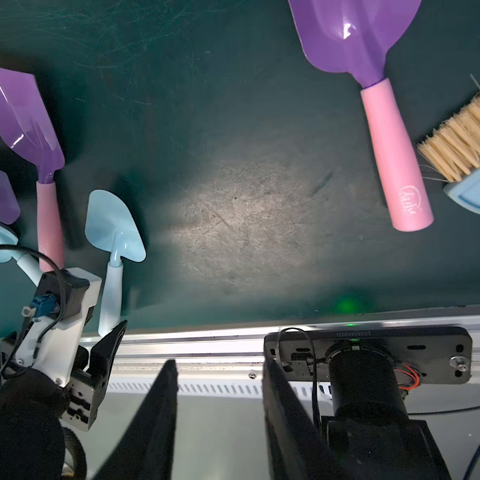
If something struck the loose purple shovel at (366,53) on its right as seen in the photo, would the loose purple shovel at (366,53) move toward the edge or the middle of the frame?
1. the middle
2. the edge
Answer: 1
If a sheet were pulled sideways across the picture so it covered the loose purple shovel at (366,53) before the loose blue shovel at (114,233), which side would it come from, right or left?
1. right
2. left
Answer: 1
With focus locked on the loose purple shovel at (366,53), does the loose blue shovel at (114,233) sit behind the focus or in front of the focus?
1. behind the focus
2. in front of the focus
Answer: 1
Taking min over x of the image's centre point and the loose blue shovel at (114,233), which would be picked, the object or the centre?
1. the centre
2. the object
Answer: 2
